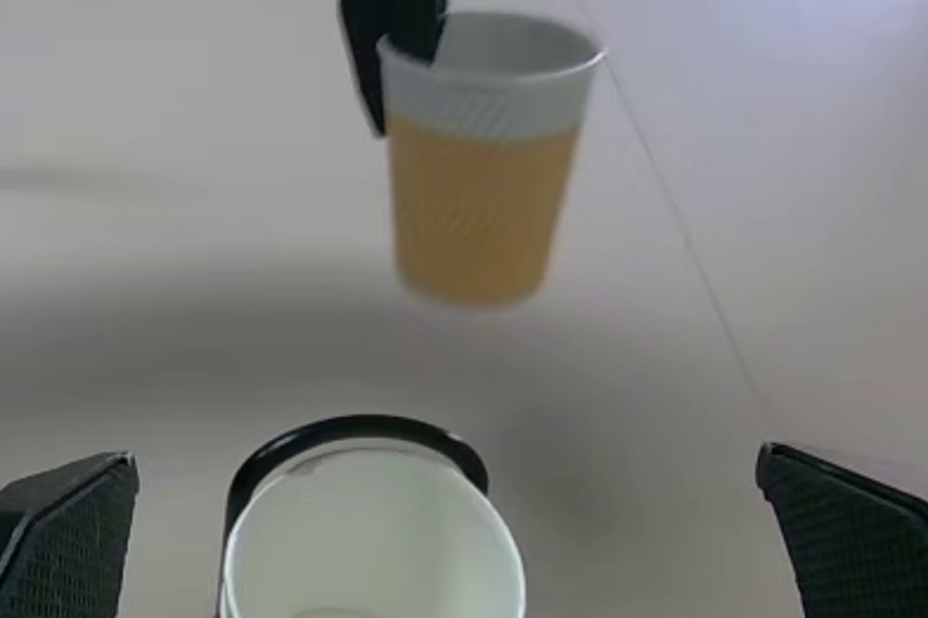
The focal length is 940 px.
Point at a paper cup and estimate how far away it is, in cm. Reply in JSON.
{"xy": [484, 119], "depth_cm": 28.0}
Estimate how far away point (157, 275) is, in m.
0.42
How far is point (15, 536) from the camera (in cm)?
7.6
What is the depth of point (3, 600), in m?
0.07
